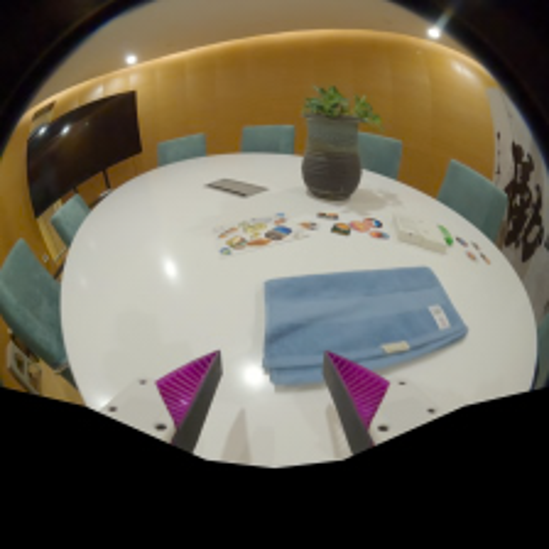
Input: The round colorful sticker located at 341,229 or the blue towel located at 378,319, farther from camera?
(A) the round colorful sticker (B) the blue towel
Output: A
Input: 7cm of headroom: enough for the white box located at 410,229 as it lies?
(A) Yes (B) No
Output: A
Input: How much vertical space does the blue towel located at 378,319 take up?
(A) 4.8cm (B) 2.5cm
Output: B
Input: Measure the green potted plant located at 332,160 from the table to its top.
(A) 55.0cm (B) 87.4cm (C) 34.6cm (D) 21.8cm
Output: C
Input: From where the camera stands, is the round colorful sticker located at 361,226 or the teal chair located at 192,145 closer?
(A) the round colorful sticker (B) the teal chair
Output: A
